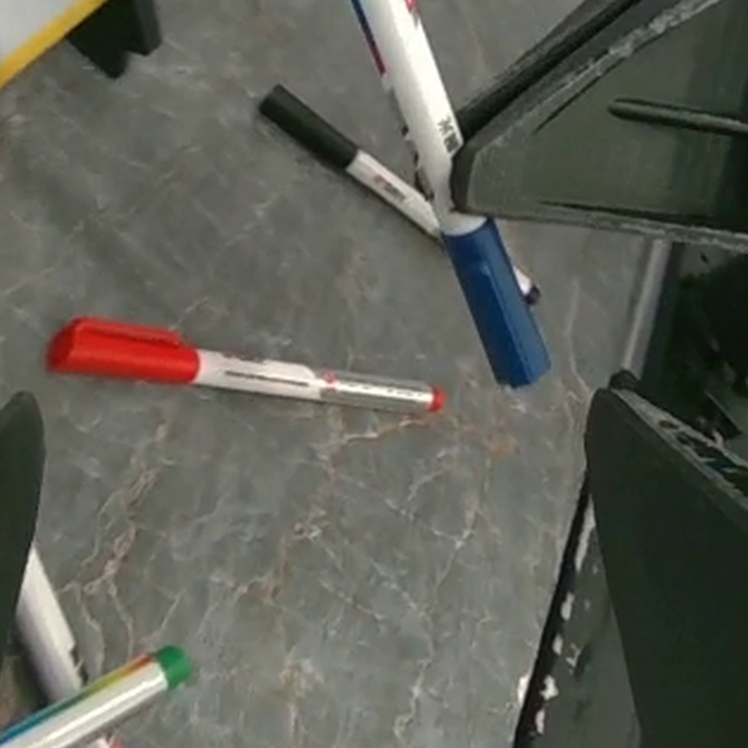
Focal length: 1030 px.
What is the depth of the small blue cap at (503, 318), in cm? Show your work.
Actual size ≈ 3.3 cm
Opposite edges: (472, 234), (528, 383)
Size in the image = √((528 − 472)² + (383 − 234)²) = 159 px
Distance = focal length × actual size ÷ size in the image = 1030 × 3.3 ÷ 159 = 21.4 cm
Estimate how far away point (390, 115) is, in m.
0.441
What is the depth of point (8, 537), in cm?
13.2
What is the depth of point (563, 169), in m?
0.198
